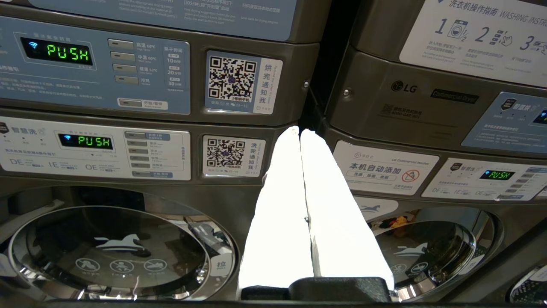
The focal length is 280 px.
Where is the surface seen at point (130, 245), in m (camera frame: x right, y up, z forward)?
(-0.319, -0.200, 0.627)

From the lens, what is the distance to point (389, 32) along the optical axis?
14.10 inches

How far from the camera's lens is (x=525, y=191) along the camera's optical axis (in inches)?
23.38

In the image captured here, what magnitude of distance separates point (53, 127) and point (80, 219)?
0.247 m

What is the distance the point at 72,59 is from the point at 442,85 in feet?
1.616

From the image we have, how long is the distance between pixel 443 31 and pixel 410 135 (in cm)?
16.5

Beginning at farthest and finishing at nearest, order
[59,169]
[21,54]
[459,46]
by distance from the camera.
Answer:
[59,169] > [459,46] > [21,54]

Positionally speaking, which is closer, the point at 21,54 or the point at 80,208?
the point at 21,54

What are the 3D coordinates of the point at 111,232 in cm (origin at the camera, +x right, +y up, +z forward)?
(-34.3, -16.2, 59.3)

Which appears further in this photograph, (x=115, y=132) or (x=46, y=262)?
(x=46, y=262)

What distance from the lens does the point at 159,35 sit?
329mm

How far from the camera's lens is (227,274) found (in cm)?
73.3

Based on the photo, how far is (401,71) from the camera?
38.7 cm

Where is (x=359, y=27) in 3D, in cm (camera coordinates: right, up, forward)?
(11.8, 17.7, 38.2)

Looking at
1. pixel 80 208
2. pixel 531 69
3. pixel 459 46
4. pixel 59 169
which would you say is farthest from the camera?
pixel 80 208

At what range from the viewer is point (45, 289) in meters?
0.678

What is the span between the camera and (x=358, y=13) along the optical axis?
0.376 metres

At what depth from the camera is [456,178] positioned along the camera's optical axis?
0.538 m

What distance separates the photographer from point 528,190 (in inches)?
23.34

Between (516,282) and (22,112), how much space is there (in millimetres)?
1308

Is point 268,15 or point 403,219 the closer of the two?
point 268,15

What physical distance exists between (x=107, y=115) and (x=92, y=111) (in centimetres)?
1.8

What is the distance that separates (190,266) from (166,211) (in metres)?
0.221
